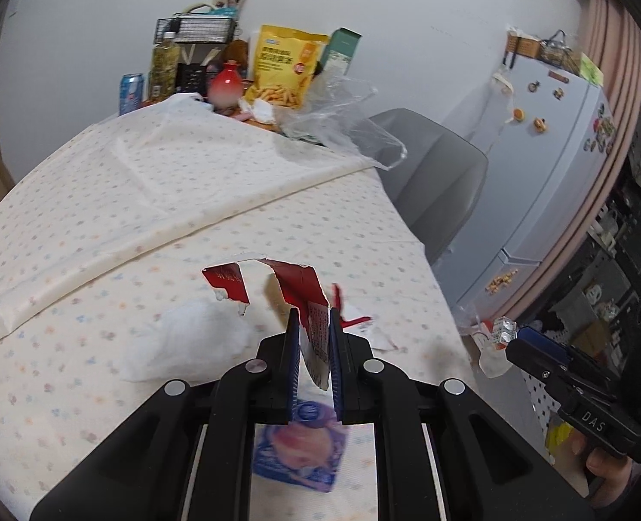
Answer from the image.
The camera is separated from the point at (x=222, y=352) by 18.9 centimeters.
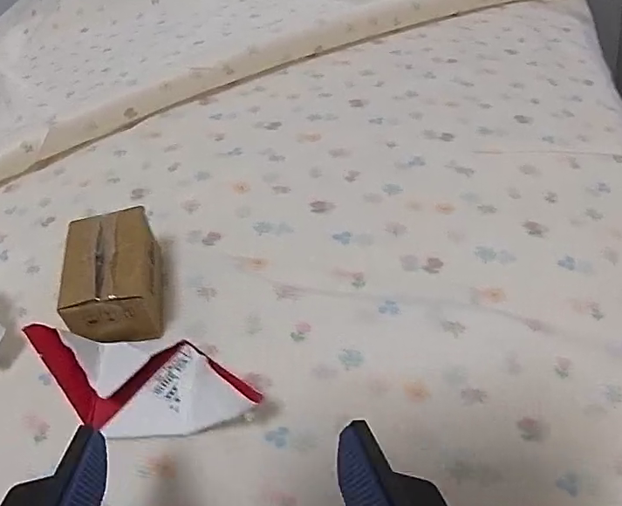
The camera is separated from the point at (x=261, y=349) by 17.9 centimeters.
